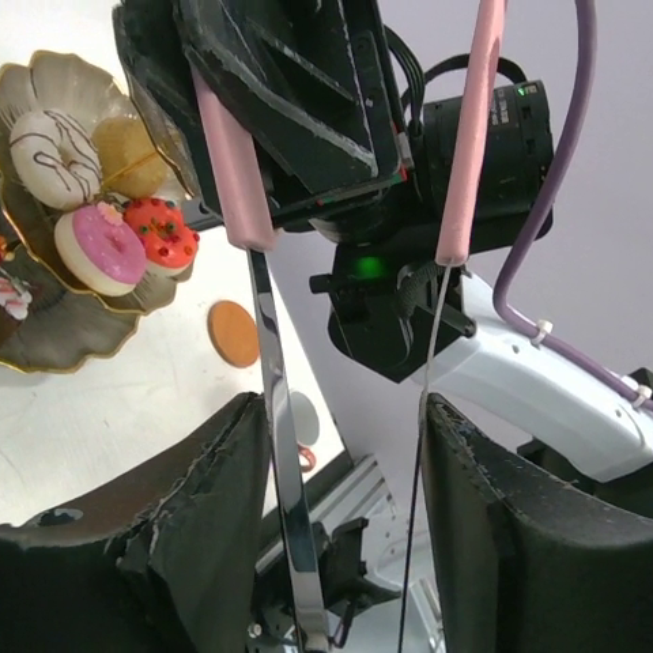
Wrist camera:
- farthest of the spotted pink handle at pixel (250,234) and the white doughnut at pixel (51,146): The white doughnut
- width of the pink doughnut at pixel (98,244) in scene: 7cm
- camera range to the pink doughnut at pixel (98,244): 40cm
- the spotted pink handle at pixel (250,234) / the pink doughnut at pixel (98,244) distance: 32cm
